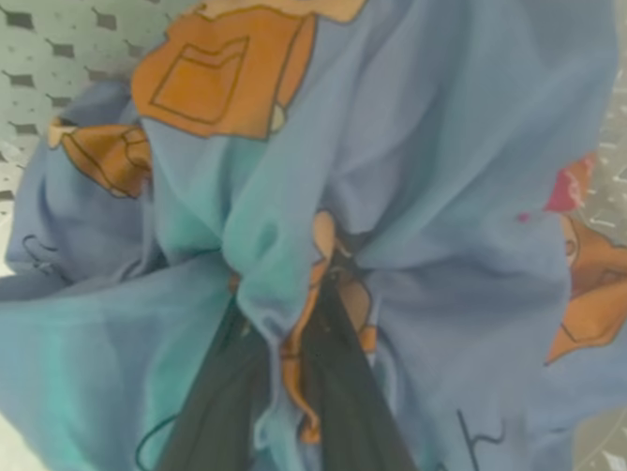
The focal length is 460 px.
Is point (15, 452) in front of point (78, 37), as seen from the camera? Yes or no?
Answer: no
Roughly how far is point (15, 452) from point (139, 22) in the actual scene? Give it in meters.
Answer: 0.164
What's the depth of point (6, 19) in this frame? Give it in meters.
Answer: 0.078
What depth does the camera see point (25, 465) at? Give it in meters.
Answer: 0.173
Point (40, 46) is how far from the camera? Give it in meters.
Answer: 0.089
